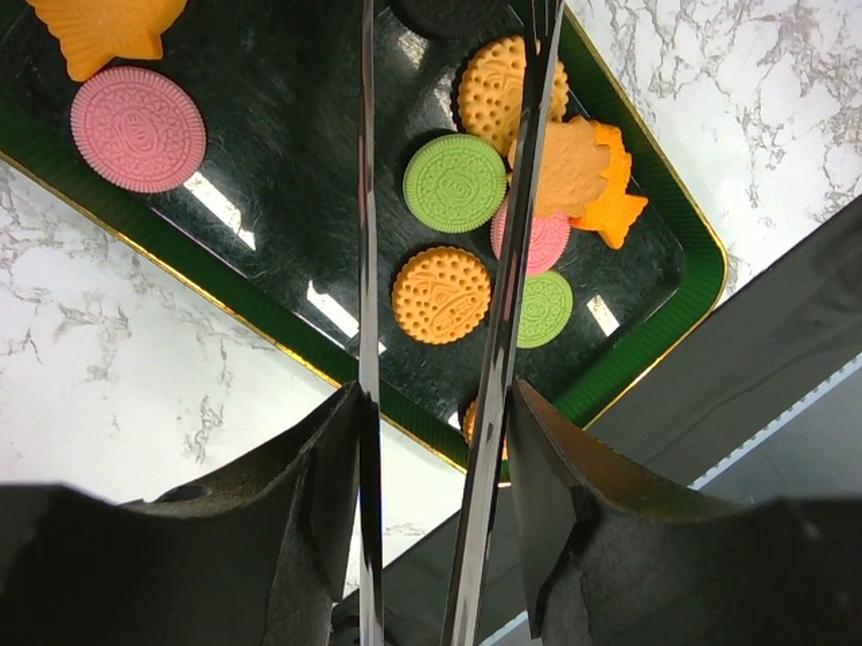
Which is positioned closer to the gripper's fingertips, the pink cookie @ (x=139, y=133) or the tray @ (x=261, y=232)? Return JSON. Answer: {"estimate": "tray"}
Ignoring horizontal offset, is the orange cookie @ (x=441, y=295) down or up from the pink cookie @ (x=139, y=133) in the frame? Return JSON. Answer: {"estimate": "down"}
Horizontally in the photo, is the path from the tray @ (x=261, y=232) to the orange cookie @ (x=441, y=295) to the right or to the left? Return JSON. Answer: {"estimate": "right"}
